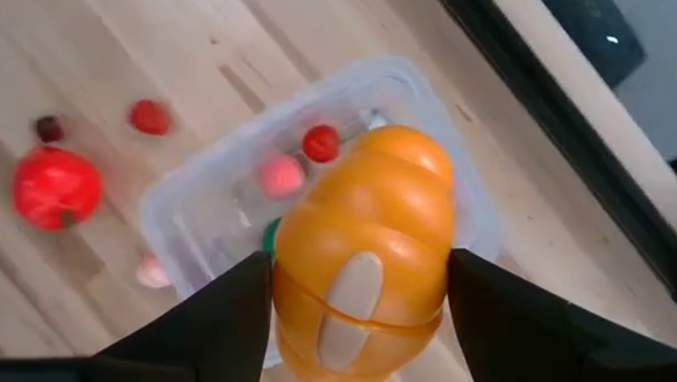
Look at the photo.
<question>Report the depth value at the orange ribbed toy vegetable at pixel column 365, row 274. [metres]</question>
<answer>0.088 m.</answer>
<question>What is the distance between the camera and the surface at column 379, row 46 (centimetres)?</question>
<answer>28.7 cm.</answer>
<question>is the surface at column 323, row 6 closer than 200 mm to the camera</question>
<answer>Nope.</answer>
